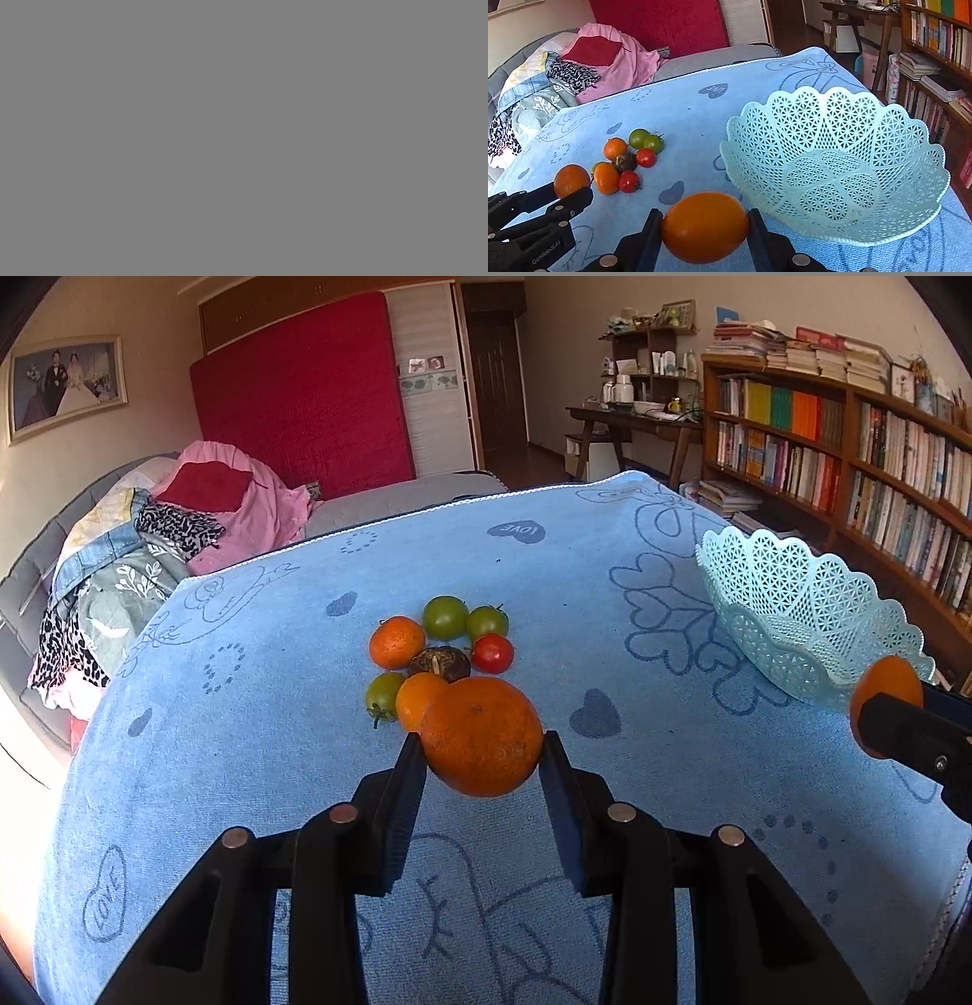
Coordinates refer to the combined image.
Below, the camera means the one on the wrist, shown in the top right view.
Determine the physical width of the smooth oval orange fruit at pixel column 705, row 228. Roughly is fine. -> 43 millimetres
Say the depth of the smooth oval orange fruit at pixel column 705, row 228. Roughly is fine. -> 105 millimetres
